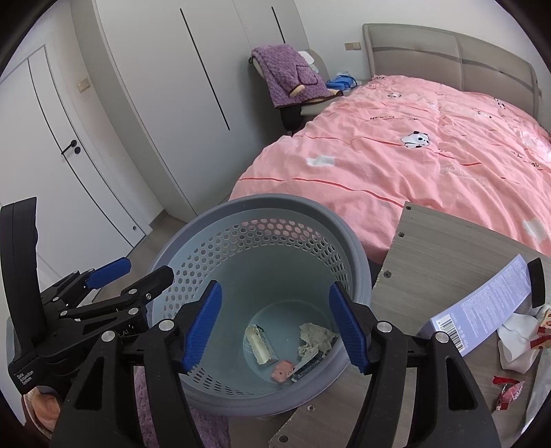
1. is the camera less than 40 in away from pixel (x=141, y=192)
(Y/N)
N
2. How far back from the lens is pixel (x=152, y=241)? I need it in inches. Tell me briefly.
Pixel (x=152, y=241) has a depth from the camera of 57.7 in.
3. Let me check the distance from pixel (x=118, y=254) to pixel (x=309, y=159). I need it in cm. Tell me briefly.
A string stretched from pixel (x=118, y=254) to pixel (x=309, y=159) would measure 165.8 cm.
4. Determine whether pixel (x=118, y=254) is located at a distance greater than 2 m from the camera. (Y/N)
N
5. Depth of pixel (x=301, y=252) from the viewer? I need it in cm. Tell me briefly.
From where the picture was taken, pixel (x=301, y=252) is about 31.8 cm away.
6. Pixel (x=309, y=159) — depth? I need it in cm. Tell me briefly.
The estimated depth of pixel (x=309, y=159) from the camera is 50.5 cm.
